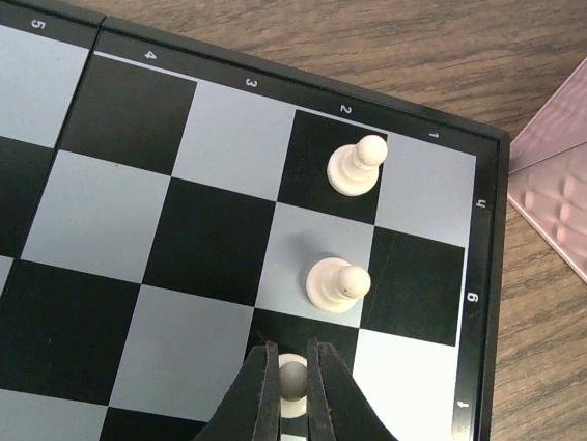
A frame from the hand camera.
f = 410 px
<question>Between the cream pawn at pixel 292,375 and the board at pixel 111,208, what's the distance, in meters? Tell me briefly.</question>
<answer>Approximately 0.067 meters.</answer>
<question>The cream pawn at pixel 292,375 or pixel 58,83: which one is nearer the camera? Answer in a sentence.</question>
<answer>The cream pawn at pixel 292,375 is the nearer one.</answer>
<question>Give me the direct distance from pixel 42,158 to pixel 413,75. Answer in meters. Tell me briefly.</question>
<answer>Looks like 0.133 meters.</answer>
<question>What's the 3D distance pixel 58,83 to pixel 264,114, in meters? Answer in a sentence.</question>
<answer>I get 0.061 meters.</answer>
